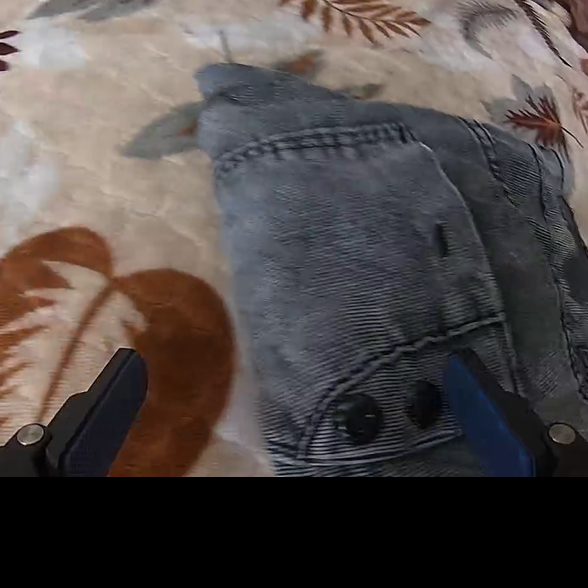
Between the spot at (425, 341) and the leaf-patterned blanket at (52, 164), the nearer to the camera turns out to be the spot at (425, 341).
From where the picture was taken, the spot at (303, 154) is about 13.9 centimetres away.
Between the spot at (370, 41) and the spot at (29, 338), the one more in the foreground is the spot at (29, 338).
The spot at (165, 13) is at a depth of 22.8 centimetres.
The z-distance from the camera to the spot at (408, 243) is 12.2 centimetres.
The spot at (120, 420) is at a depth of 9.0 centimetres.
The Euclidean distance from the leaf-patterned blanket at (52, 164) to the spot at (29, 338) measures 8.3 centimetres.
